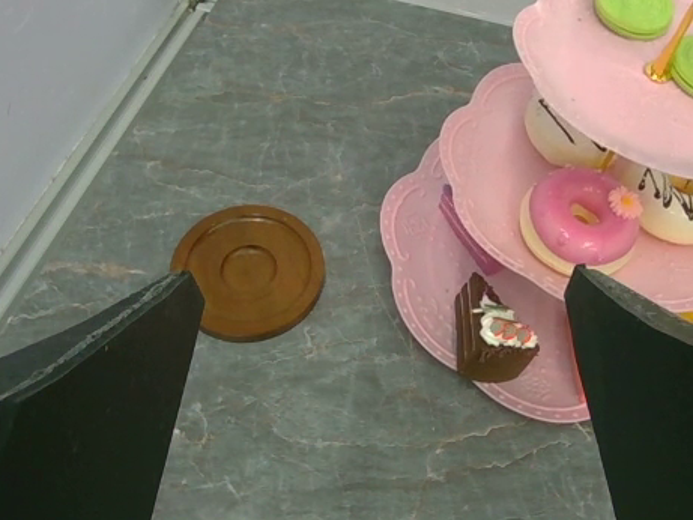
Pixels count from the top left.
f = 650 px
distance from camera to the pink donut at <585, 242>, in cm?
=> That's 35.9 centimetres.
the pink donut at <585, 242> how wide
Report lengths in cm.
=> Around 4.6 centimetres, I'd say.
